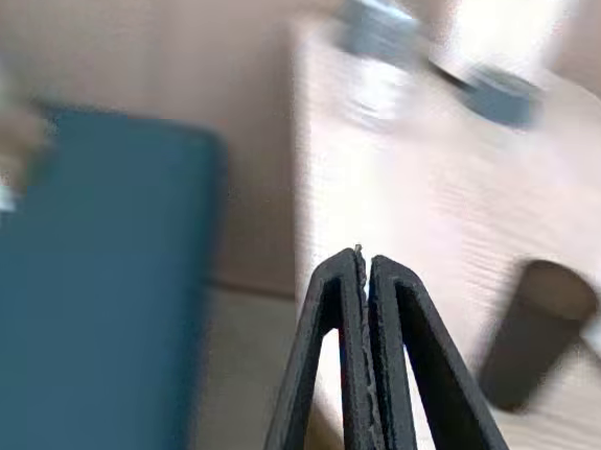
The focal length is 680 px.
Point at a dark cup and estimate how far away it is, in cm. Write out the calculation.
Location: (548, 322)
Edges: (502, 316), (560, 357)
Apparent span = sqrt((560 - 502)^2 + (357 - 316)^2) = 71 px
True span: about 5.3 cm
Depth = focal length * true span / apparent span = 680 * 5.3 / 71 = 50.8 cm
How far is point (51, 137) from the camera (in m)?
1.292
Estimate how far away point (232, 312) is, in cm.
167.7
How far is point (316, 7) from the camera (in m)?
1.380
